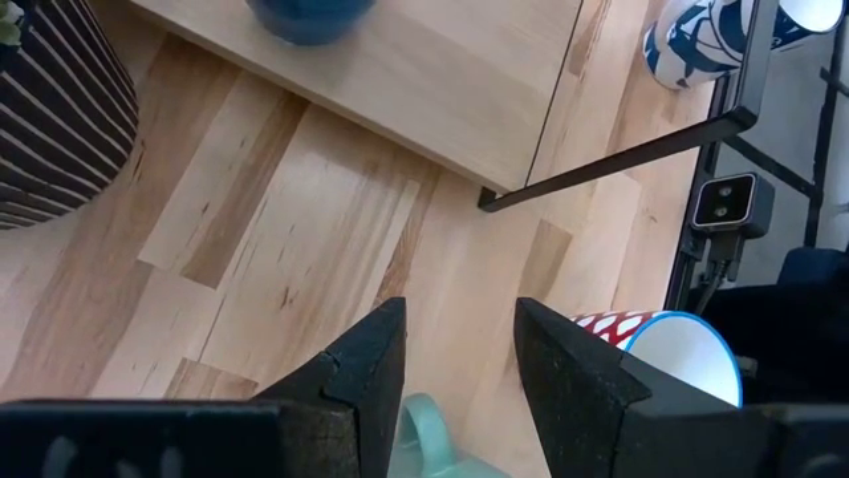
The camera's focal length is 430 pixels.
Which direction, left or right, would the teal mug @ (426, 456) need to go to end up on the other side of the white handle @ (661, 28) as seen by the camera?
right

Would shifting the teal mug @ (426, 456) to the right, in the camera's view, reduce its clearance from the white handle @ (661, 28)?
yes

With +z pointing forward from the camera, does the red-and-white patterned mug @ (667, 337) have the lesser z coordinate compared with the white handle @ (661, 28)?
yes

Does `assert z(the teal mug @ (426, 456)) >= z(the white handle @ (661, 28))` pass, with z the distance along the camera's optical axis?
no

